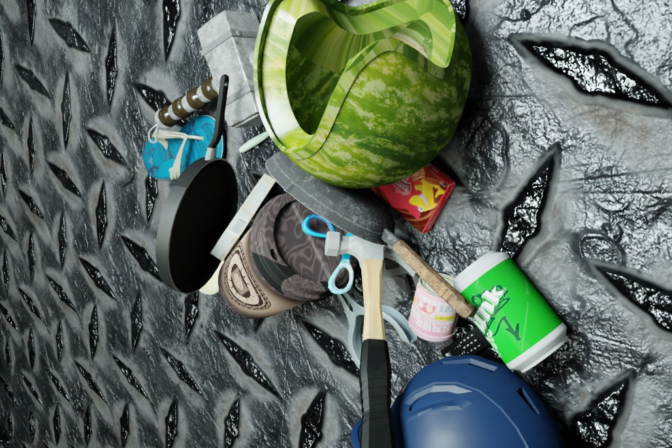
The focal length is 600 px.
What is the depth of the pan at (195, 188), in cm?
95.3
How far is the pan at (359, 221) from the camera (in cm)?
78.2
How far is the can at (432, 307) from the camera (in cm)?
84.2
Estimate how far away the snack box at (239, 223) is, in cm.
102.4
